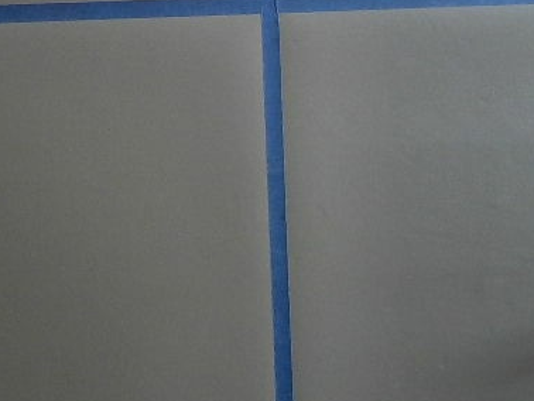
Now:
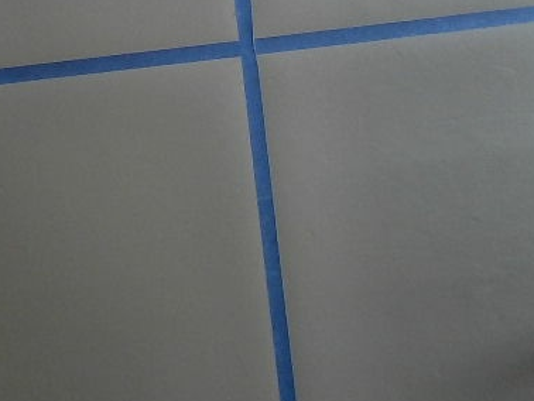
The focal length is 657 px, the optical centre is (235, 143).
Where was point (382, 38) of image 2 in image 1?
[414, 7]
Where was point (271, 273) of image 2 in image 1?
[277, 251]
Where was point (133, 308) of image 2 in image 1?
[124, 281]
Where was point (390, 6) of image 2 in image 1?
out of view
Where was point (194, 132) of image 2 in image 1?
[203, 93]
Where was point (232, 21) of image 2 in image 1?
out of view
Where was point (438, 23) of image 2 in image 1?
out of view
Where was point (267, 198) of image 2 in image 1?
[278, 171]
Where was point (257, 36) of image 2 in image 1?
out of view
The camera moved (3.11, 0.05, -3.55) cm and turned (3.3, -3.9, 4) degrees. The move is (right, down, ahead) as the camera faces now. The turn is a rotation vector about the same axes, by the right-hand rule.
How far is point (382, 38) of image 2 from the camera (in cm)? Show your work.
Match in image 1: (414, 7)
Lens distortion: small
Without the rotation = (414, 7) rotated by (-3.3, 3.9, -4) degrees = (452, 30)
Disparity in x = 452 - 382 = 70 px
Pixels from centre = 452 - 235 = 217 px
Depth = (focal length × move right - pixels from centre × move ahead) / disparity = (657 × 3.11 - 217 × (-3.55)) / 70 = (2043.27 - (-770.35)) / 70 = 2813.62 / 70 = 40.2 cm
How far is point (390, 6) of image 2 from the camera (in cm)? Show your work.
Match in image 1: out of view, so can't triangulate
Depth by eye ≈ 40.0 cm
